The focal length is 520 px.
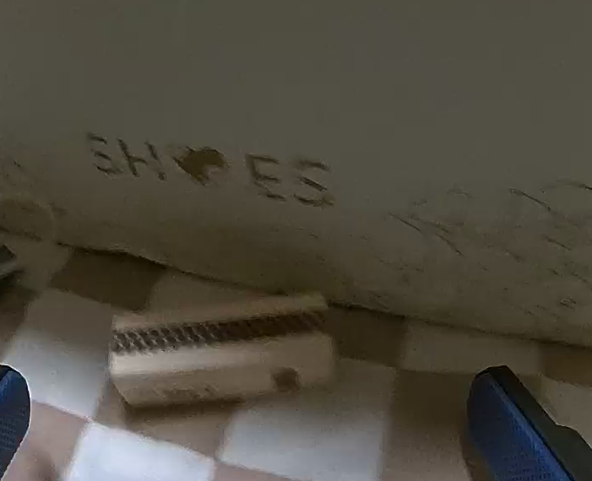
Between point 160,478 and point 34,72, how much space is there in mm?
105

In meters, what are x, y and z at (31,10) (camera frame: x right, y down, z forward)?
(-0.056, -0.050, 0.094)

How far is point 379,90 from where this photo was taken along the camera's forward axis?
0.296 feet

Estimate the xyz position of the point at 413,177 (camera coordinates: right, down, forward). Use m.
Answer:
(0.024, -0.013, 0.104)

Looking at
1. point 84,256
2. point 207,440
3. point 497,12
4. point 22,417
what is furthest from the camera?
point 84,256

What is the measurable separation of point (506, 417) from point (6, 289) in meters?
0.158

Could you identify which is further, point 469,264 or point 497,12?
point 469,264

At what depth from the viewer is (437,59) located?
8.2cm

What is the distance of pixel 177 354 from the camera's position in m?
0.121

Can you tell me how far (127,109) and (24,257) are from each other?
0.301 feet

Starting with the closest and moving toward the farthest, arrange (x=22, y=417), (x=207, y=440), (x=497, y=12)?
1. (x=497, y=12)
2. (x=22, y=417)
3. (x=207, y=440)

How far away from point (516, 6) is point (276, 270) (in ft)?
0.310

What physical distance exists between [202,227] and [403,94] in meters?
0.070

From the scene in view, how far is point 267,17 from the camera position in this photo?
84mm

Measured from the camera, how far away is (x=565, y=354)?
0.129 metres

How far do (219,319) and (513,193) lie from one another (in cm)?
7.5

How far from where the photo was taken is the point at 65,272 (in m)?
0.165

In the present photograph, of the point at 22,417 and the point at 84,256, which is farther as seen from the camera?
the point at 84,256

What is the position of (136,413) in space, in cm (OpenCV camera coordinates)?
(-4.2, 4.7, 13.0)

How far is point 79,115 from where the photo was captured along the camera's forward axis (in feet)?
0.385

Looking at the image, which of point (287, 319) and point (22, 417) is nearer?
point (22, 417)

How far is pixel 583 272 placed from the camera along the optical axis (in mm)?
110

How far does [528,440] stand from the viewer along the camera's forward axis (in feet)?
0.282
